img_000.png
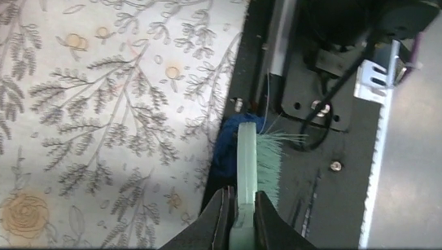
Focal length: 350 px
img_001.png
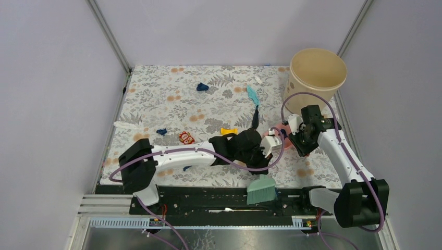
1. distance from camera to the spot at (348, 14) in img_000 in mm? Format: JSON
{"estimate_mm": 257}
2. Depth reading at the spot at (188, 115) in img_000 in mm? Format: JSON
{"estimate_mm": 271}
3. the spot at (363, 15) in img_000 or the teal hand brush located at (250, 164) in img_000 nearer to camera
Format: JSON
{"estimate": "teal hand brush located at (250, 164) in img_000"}
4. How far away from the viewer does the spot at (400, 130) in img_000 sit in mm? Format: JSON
{"estimate_mm": 329}
